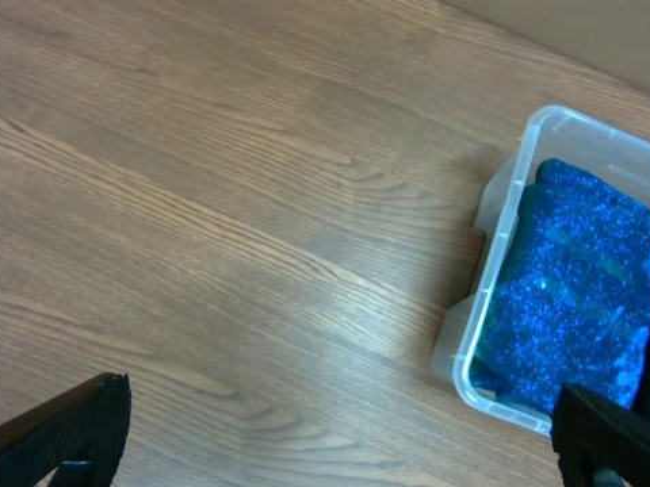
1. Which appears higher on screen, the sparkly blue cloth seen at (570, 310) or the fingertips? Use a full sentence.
In the picture, the sparkly blue cloth seen at (570, 310) appears higher than the fingertips.
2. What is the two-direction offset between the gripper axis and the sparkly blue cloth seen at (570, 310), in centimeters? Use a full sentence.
The gripper should go 19.3 centimeters to the right and 13.7 centimeters down.
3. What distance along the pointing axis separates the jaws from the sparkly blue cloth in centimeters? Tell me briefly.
23.3 centimeters from the fingertips.
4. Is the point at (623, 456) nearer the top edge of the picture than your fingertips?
No.
